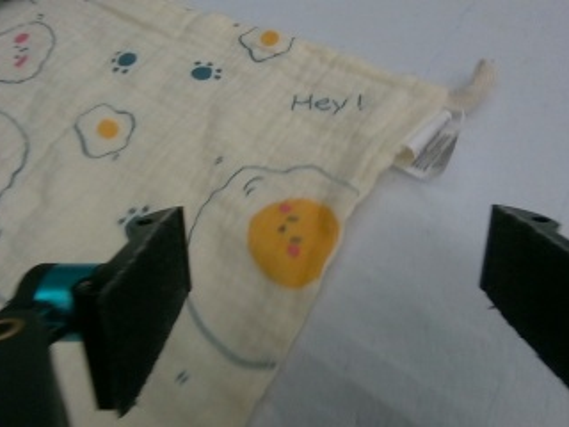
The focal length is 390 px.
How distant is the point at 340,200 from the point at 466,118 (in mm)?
69

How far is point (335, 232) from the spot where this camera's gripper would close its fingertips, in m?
0.032

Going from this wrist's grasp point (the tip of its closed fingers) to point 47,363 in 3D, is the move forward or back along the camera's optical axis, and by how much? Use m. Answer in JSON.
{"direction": "back", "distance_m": 0.061}

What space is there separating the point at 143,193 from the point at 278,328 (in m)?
0.081

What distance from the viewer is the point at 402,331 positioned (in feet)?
0.407

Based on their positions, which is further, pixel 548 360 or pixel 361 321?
pixel 361 321

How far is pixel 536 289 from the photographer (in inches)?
3.11

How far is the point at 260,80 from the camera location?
0.621 ft

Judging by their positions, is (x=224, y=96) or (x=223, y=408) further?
(x=224, y=96)

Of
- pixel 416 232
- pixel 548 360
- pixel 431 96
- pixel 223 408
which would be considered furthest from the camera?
pixel 431 96

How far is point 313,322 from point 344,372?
18mm

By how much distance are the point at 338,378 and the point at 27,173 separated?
159 millimetres

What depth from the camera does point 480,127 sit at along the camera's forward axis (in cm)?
16.1

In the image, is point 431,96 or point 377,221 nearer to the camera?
point 377,221

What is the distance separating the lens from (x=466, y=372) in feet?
0.381

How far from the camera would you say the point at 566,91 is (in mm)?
166

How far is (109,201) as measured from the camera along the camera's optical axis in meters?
0.163

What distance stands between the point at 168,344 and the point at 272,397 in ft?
0.130

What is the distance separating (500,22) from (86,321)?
224mm

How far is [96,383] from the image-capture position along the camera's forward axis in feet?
0.220

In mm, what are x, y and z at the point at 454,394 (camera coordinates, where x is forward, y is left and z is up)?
(114, -51, -54)

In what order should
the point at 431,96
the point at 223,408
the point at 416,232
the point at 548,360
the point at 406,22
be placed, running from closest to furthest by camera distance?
1. the point at 548,360
2. the point at 223,408
3. the point at 416,232
4. the point at 431,96
5. the point at 406,22

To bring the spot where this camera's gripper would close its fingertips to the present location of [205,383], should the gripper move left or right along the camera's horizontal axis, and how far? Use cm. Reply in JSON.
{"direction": "left", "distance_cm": 3.7}

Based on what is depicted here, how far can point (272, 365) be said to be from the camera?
0.123 meters

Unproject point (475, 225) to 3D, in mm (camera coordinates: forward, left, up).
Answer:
(140, -70, -4)

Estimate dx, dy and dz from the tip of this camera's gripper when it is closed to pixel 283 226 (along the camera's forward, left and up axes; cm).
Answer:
(3.5, 1.2, 0.1)

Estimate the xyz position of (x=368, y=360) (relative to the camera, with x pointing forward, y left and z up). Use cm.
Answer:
(12.1, -2.7, -4.6)
